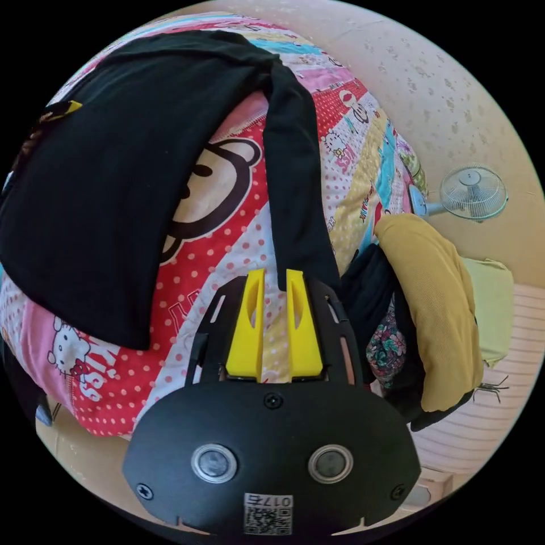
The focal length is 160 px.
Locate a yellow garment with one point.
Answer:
[431, 295]

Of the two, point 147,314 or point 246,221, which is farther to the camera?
point 246,221

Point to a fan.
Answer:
(474, 193)

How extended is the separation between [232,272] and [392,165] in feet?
2.516

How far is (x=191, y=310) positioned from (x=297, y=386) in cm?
14.0

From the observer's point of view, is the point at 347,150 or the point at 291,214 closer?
the point at 291,214

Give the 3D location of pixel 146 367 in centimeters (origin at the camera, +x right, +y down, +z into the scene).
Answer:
(-13.6, 9.5, 11.9)

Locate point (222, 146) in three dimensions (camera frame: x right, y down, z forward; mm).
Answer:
(-65, -165, 152)

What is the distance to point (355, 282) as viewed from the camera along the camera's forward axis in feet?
0.880

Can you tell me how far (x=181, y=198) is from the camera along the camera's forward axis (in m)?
0.138

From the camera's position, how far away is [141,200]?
0.113m

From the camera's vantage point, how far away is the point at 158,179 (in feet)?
0.383

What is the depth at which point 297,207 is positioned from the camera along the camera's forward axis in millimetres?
194

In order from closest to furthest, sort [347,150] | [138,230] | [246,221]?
[138,230]
[246,221]
[347,150]

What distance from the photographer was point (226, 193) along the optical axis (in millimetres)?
161

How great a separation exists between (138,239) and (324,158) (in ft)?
1.008

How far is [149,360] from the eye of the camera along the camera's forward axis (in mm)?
122

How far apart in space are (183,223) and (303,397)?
172mm

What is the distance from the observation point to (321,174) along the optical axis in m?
0.229
